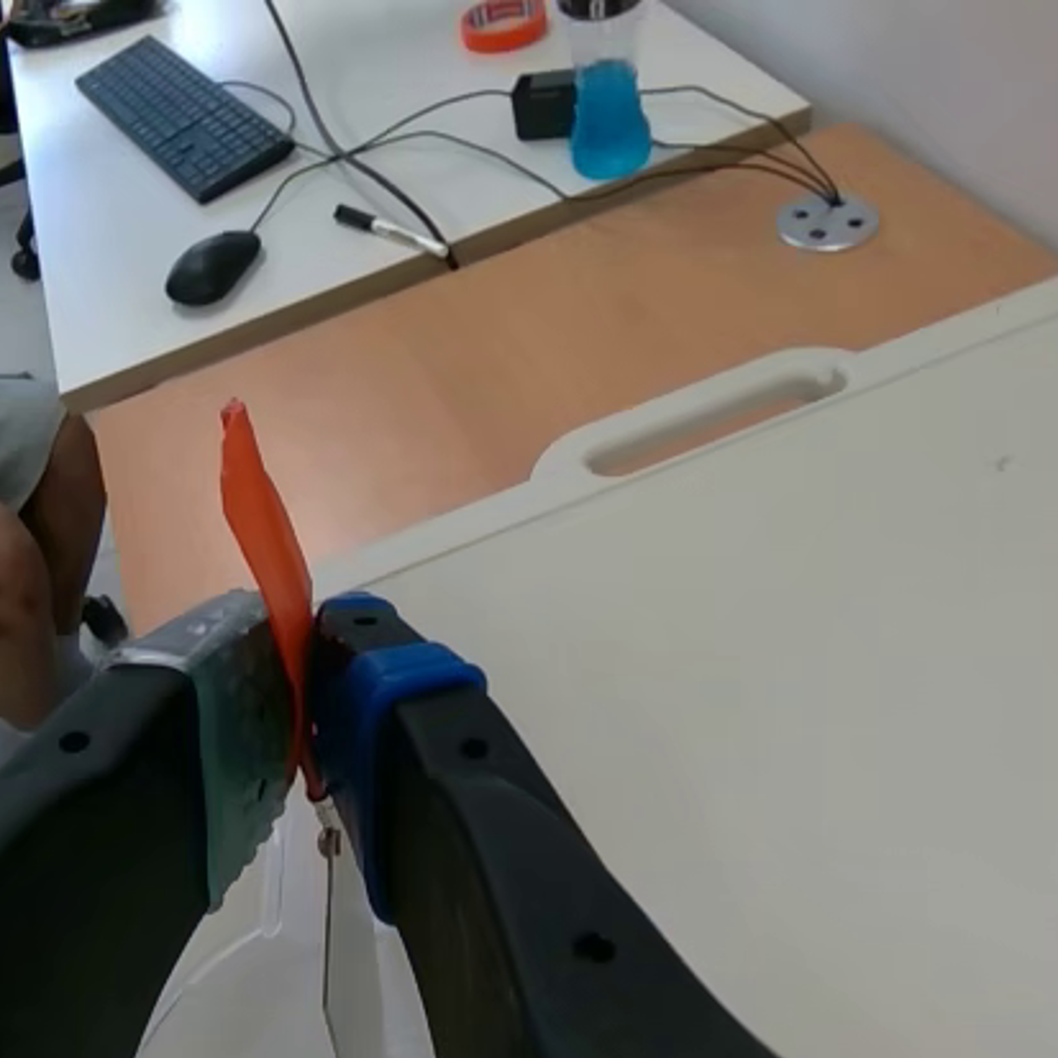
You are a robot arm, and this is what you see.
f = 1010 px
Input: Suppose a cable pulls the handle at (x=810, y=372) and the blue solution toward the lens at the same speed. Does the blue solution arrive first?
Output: No
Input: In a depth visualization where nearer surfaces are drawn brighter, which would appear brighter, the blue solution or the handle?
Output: The handle
